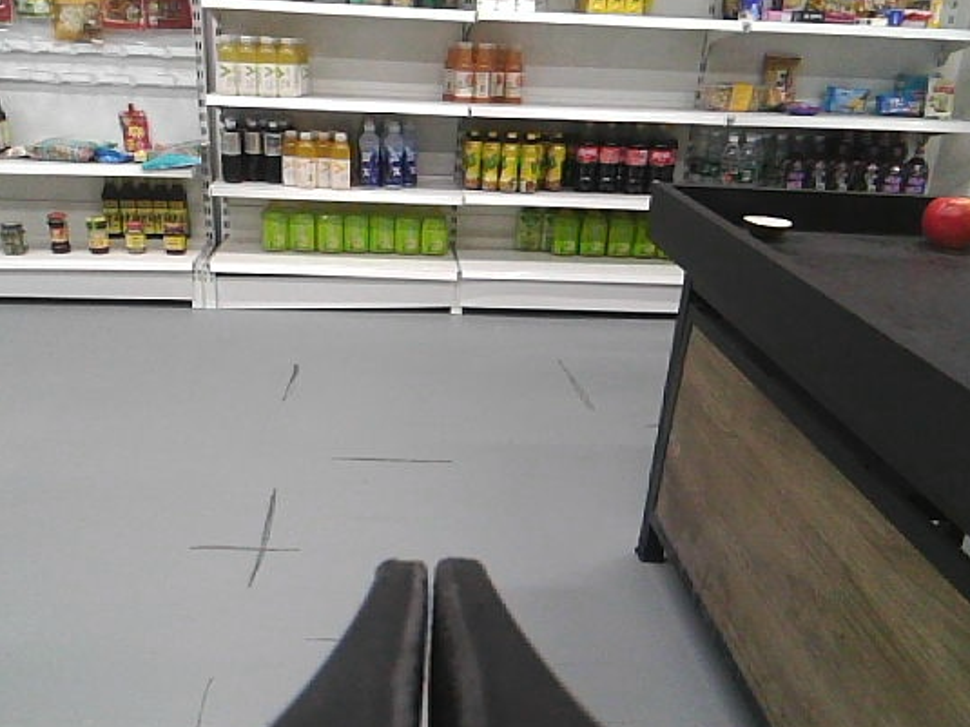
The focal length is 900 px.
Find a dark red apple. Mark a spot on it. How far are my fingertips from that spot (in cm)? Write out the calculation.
Where the fingertips would meet: pixel (430, 626), depth ≈ 12.0 cm
Dark red apple: pixel (954, 220), depth ≈ 131.1 cm
Ahead = object depth − fingertip depth = 131.1 − 12.0 = 119.1 cm
Right of the fingertips ≈ 76.0 cm
Down from the fingertips ≈ -29.5 cm
Total distance = √(ahead² + right² + down²) = √(119.1² + 76.0² + (-29.5)²) = 144.3 cm
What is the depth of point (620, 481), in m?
2.260
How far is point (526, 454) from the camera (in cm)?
237.8
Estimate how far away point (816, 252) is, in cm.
124.7
